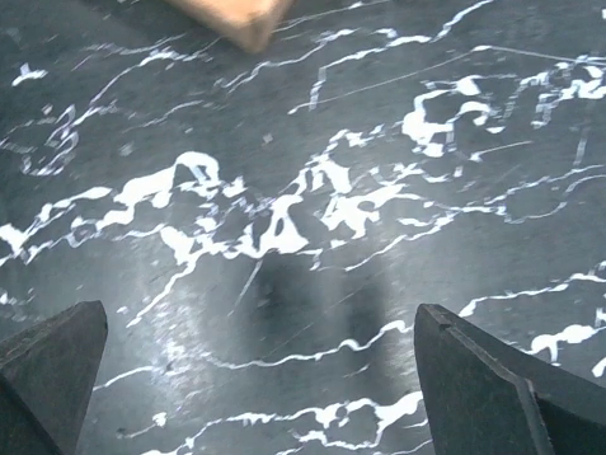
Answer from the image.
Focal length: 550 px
The actual distance between the point at 165,242 and the point at 175,423 is close to 4 inches.
The range from the camera to the point at 42,313 is 11 inches.
The point at 175,423 lies at roughly 10 inches from the camera.
The point at 229,46 is at a depth of 11 inches.
The estimated depth of the point at 235,64 from the camera is 11 inches.
The point at 544,434 lies at roughly 3 inches from the camera.
From the look of it, the point at 165,242 is 11 inches from the camera.
Measured from the camera, the point at 250,451 is 10 inches away.
